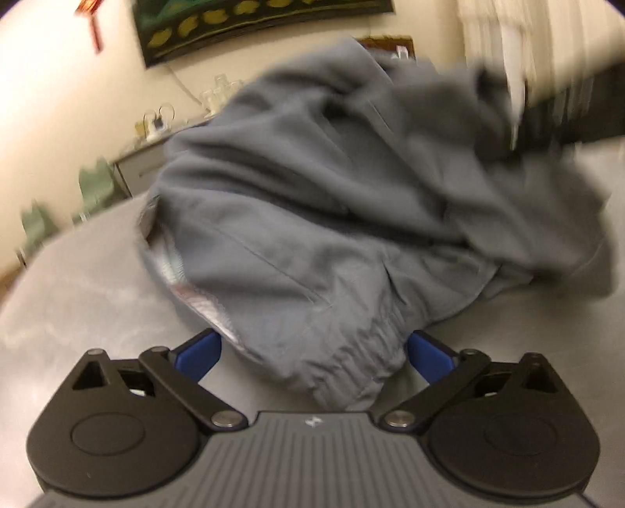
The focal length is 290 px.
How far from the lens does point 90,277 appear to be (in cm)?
30.1

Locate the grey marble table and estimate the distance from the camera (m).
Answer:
(78, 297), 0.275 m

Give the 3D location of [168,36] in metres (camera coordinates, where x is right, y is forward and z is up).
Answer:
(-0.761, 1.025, 1.204)

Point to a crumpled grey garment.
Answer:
(332, 219)

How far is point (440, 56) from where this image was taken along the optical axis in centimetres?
136.6

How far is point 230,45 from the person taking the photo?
1.200 m

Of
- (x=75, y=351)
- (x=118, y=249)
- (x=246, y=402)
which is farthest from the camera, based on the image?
(x=118, y=249)

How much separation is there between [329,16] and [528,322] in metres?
1.655

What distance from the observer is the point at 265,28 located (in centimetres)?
112.7

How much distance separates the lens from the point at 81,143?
1.310 meters

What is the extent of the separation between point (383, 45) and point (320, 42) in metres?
0.359

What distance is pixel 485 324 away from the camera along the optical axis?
0.577 ft

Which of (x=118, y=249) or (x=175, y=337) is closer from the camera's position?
(x=175, y=337)

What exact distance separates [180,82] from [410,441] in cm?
179.4

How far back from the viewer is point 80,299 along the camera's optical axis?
271mm

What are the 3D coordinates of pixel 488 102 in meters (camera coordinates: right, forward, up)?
(0.110, 0.140, 0.104)

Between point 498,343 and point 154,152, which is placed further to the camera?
point 154,152

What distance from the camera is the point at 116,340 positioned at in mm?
215

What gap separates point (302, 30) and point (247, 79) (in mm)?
422
